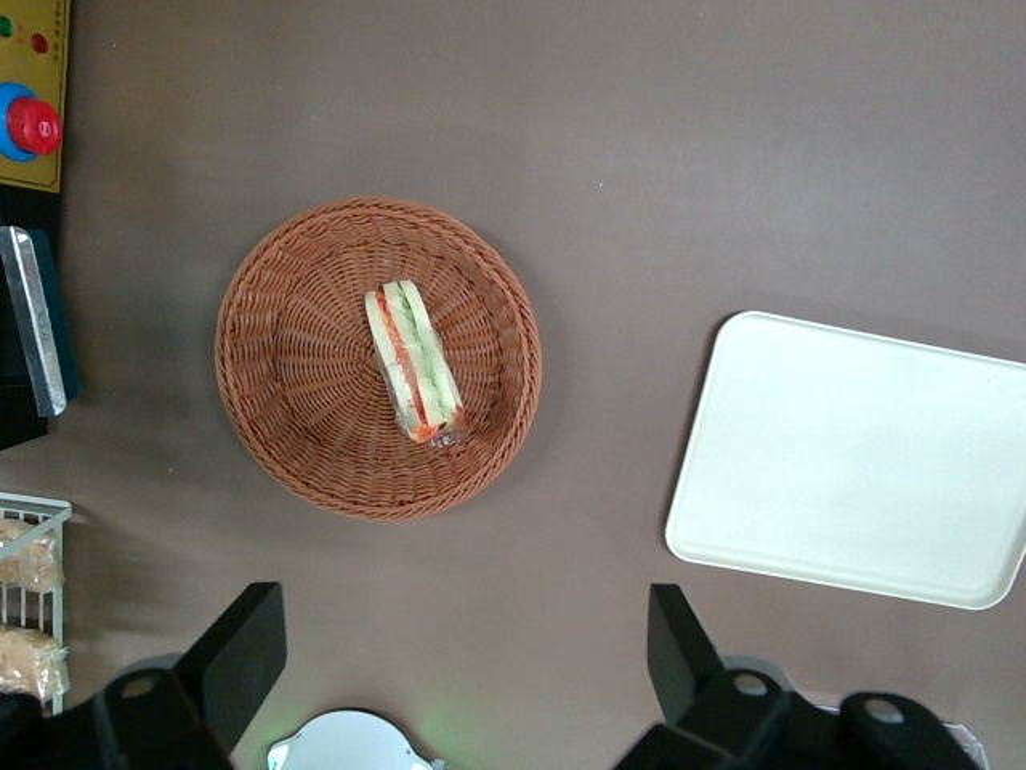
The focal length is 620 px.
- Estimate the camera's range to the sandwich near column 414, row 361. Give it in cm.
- About 51.2 centimetres from the camera.
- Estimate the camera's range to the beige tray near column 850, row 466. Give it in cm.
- About 63.2 centimetres from the camera.
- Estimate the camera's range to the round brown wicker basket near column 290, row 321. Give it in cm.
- About 59.1 centimetres from the camera.
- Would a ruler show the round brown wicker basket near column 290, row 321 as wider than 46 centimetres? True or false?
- false
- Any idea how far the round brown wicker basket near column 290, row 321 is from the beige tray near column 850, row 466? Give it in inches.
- The distance is about 22.6 inches.
